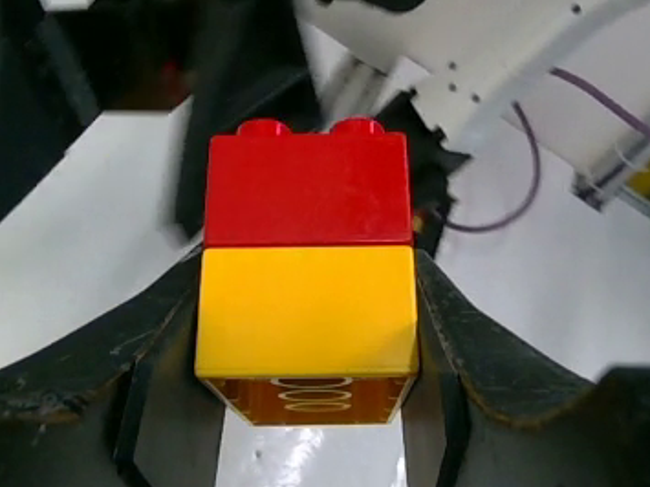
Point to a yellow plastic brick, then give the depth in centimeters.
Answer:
[310, 310], 10.7 centimeters

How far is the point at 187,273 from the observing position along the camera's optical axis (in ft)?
0.406

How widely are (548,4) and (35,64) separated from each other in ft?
1.272

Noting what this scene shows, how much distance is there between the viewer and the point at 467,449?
67mm

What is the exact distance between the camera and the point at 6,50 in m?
0.258

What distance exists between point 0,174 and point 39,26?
0.060 metres

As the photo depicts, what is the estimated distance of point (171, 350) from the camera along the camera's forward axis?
0.096 metres

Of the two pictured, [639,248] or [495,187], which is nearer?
[495,187]

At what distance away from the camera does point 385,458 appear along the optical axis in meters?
0.580

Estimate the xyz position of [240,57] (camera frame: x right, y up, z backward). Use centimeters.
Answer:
(-2.8, 6.1, -23.3)

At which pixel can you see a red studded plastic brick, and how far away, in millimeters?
[310, 191], 113 millimeters

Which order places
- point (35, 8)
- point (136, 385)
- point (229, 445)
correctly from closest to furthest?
point (136, 385) < point (35, 8) < point (229, 445)

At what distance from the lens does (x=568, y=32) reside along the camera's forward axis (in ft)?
1.694

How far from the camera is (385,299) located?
10.7 cm

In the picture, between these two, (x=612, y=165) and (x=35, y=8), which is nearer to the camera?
(x=35, y=8)

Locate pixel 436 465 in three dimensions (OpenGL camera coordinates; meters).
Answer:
(0.014, -0.027, -0.089)

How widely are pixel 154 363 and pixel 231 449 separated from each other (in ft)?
1.498

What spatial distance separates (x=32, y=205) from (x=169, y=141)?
146 millimetres

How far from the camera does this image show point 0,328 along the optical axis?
50.3cm
